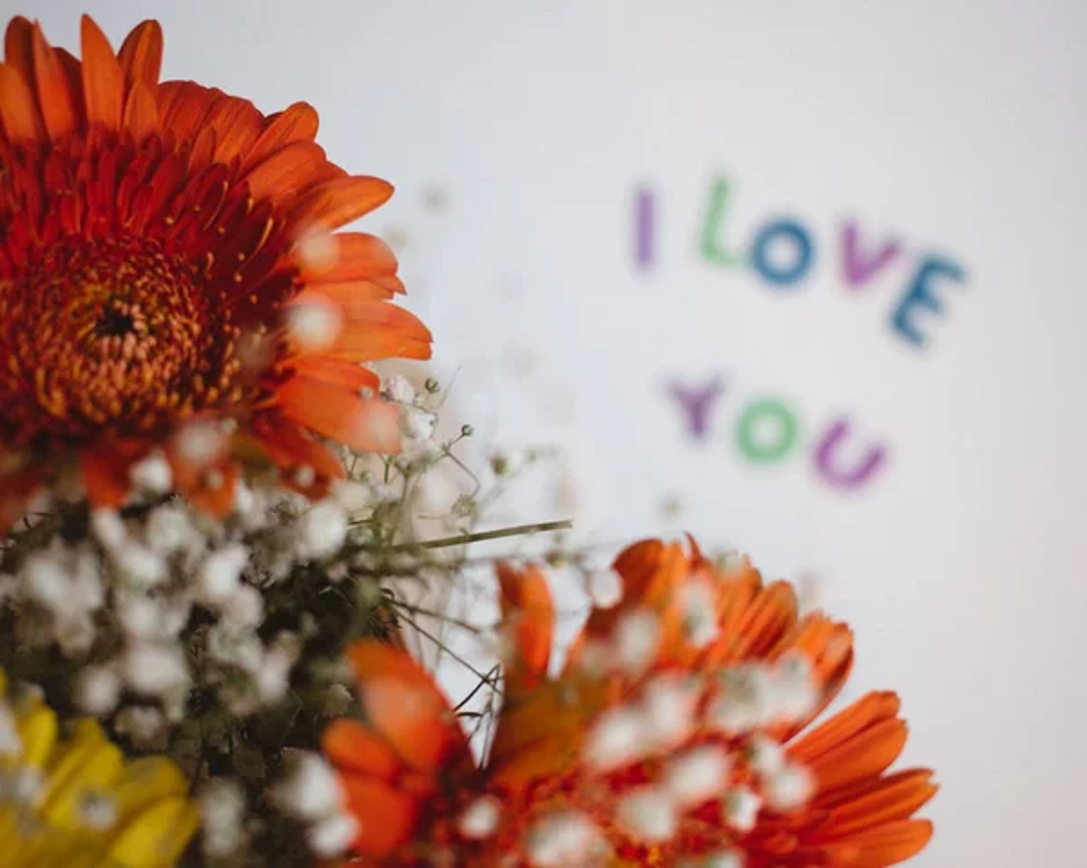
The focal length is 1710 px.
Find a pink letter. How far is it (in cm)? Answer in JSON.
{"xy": [836, 466], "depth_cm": 45.0}
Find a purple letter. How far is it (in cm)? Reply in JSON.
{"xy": [644, 227], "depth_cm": 43.5}
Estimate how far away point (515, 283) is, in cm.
43.0
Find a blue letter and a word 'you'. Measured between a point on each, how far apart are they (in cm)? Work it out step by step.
Blue letter: pixel (923, 296), depth ≈ 43.9 cm
Word 'you': pixel (781, 434), depth ≈ 44.7 cm
Gap in the image plane ≈ 5.0 cm
Depth gap = 44.7 - 43.9 = 0.8 cm
Distance = sqrt(gap in the image plane^2 + depth gap^2) = sqrt(5.0^2 + 0.8^2) = 5.1 cm
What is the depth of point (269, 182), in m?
0.271
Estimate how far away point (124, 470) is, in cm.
24.8
